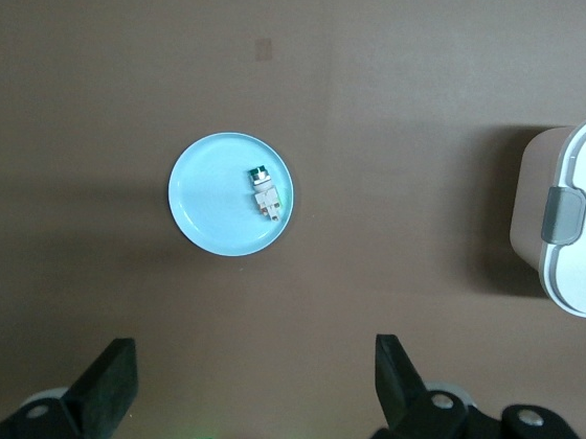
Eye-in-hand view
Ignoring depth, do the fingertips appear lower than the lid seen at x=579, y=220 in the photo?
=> yes
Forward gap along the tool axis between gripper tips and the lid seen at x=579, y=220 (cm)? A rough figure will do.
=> about 28 cm
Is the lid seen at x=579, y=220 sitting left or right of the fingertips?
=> right
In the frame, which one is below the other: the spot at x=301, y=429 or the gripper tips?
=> the spot at x=301, y=429
